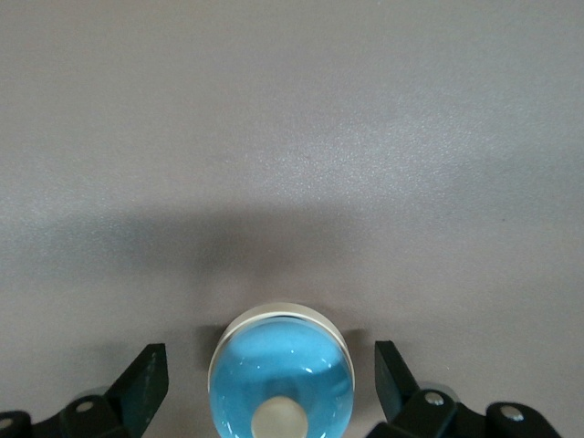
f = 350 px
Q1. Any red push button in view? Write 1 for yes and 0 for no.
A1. 0

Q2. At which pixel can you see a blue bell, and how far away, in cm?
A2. (278,380), 13.0 cm

